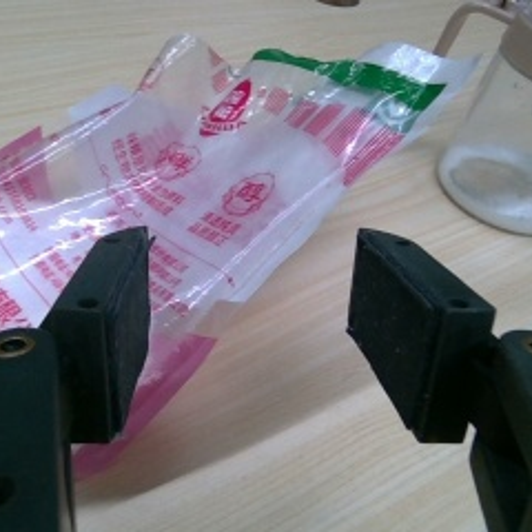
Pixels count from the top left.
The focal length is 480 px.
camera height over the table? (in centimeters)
about 16.3 centimetres
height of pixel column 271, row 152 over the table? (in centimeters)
about 6.4 centimetres
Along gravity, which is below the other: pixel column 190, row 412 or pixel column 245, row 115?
pixel column 190, row 412
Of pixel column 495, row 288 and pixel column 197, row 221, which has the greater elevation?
pixel column 197, row 221
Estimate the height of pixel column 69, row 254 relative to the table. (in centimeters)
about 3.9 centimetres
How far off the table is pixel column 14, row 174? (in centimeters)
about 5.5 centimetres
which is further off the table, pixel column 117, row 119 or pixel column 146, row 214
pixel column 117, row 119
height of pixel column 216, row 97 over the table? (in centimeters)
about 6.0 centimetres
